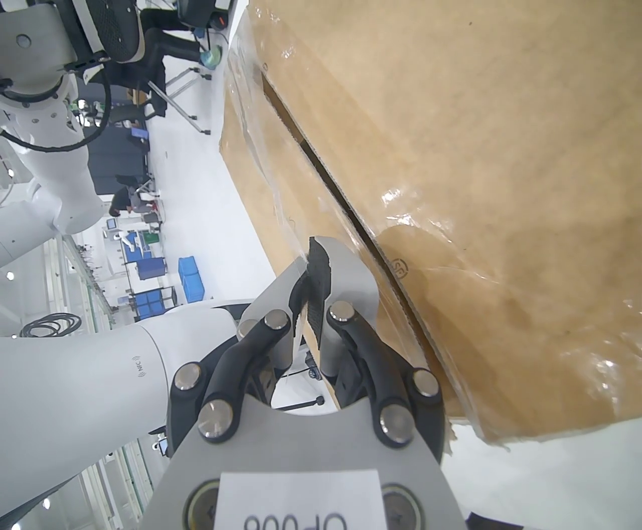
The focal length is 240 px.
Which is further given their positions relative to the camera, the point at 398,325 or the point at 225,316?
the point at 225,316

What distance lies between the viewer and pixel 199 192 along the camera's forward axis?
2635mm

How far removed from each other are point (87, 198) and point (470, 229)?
0.589 meters

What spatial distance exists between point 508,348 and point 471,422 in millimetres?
36

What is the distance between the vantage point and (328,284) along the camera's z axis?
0.100 meters

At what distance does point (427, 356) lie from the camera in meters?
0.107

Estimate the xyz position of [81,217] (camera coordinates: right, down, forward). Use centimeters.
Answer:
(-44.4, -7.0, 43.5)

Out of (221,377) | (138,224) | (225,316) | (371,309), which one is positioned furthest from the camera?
(138,224)

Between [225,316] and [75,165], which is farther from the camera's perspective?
[225,316]

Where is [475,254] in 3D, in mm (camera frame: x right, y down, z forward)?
(61, 0, 87)

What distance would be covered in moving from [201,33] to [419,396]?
2.482 metres

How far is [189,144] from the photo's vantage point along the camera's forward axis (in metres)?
2.647

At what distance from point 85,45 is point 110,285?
656.1cm

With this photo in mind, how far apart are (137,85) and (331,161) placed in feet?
7.685

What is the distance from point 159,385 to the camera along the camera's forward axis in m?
0.424

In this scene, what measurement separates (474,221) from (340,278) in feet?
0.180

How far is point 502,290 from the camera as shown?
0.267 ft

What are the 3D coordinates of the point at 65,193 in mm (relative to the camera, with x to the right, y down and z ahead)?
(-424, -103, 385)

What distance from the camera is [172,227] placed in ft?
12.147

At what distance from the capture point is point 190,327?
0.507 m

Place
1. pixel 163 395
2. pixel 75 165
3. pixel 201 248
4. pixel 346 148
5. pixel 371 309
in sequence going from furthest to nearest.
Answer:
1. pixel 201 248
2. pixel 163 395
3. pixel 75 165
4. pixel 346 148
5. pixel 371 309

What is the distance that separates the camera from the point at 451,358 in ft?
0.316

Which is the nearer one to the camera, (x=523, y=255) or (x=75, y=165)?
(x=523, y=255)
